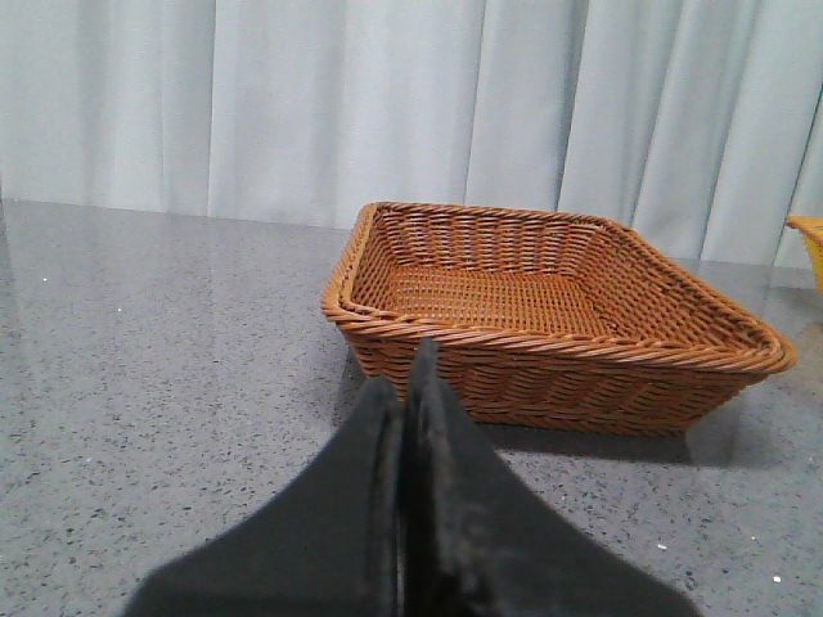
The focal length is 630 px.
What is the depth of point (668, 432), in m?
0.349
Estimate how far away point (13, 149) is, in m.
0.763
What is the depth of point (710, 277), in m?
0.725
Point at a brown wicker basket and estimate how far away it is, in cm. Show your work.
Position in the image: (552, 346)
Edge pixels: (321, 302), (785, 338)
Size in the image = sqrt((785 - 321)**2 + (338 - 302)**2) = 465 px
True size ~ 23.9 cm
Depth = focal length * true size / size in the image = 630 * 23.9 / 465 = 32.4 cm
